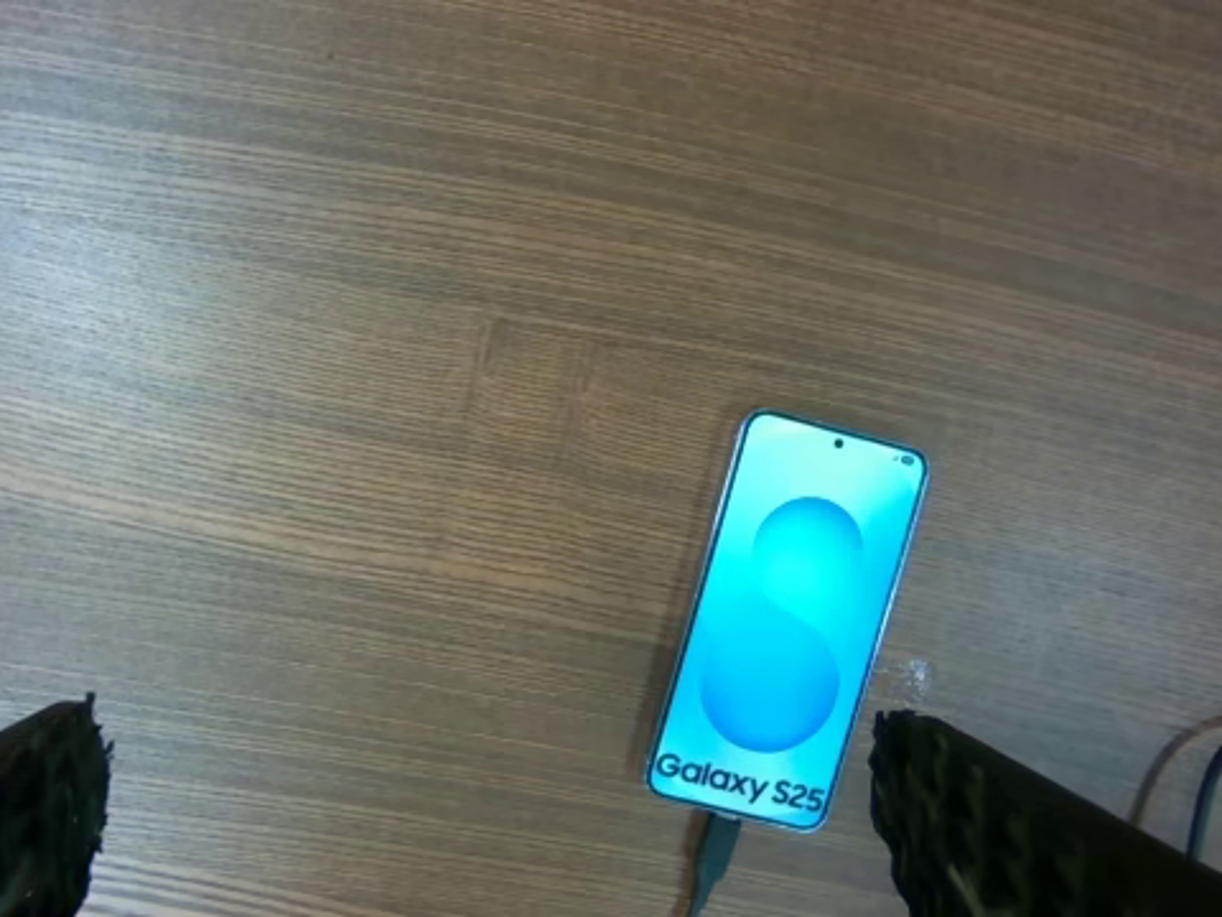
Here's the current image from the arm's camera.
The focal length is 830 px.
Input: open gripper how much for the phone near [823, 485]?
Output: The width across the phone near [823, 485] works out to 7.0 cm.
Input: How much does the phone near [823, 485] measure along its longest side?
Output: The true length of the phone near [823, 485], not its pixel size, is 14.5 cm.
